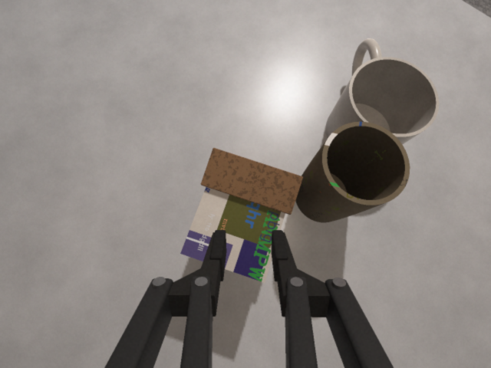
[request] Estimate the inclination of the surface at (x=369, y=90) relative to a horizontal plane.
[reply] 88°.
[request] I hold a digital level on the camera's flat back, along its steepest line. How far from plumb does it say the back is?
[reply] 74°.
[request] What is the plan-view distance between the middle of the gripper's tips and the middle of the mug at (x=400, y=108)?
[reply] 18 centimeters.
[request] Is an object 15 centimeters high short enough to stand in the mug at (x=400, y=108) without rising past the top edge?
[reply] No.
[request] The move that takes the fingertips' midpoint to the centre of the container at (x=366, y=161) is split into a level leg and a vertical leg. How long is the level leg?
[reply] 10 centimeters.
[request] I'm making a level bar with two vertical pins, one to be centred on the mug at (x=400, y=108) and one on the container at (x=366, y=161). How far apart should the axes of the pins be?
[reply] 9 centimeters.
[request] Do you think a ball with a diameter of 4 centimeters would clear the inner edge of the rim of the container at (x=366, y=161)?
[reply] Yes.
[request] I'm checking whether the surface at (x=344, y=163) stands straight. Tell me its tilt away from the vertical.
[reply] 2°.
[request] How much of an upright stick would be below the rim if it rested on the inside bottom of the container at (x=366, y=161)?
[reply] 10 centimeters.
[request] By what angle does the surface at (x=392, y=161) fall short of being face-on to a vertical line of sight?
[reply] 90°.
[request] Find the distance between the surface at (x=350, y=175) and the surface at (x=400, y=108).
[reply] 9 centimeters.
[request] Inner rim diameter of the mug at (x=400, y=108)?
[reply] 7 centimeters.
